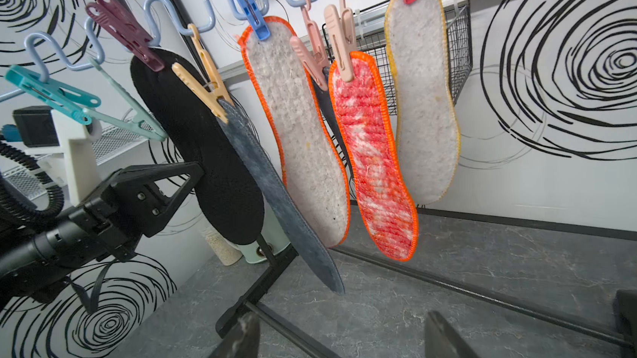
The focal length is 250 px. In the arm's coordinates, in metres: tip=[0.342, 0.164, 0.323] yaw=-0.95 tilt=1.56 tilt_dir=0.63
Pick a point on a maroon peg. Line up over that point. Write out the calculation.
Maroon peg: pixel (122, 24)
Spot straight below the gripper: below the image
Error right in the image ≈ -0.128 m
Error up in the image ≈ 0.160 m
Image right, in the arm's axes = (cos(yaw), sin(yaw)) = (cos(-0.95), sin(-0.95)) = (0.582, -0.813)
Image up, in the arm's axes = (-sin(yaw), cos(yaw)) = (0.813, 0.582)
Move = error right × image right + error up × image up = -0.128 × (0.582, -0.813) + 0.160 × (0.813, 0.582) = (0.056, 0.197) m
Target = tip + move = (0.342, 0.164) + (0.056, 0.197) = (0.398, 0.361) m
Distance to move = √(0.056² + 0.197²) = 0.205 m
Lined up to begin with (within 0.02 m)? 0.205 ≥ 0.02, so no
